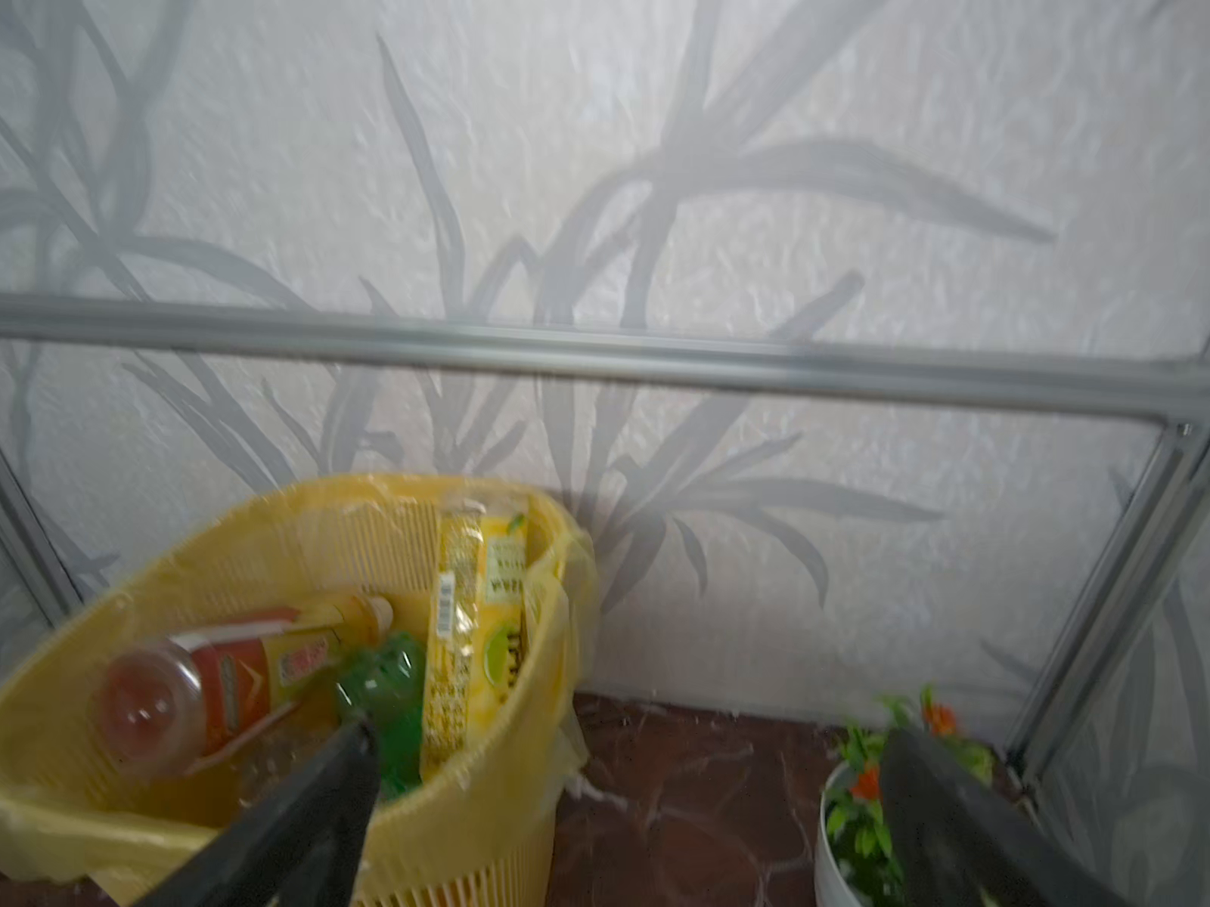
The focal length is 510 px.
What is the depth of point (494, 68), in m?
0.376
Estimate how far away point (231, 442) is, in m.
0.556
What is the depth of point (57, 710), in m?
0.244
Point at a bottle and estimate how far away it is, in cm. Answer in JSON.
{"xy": [190, 694], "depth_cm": 25.7}
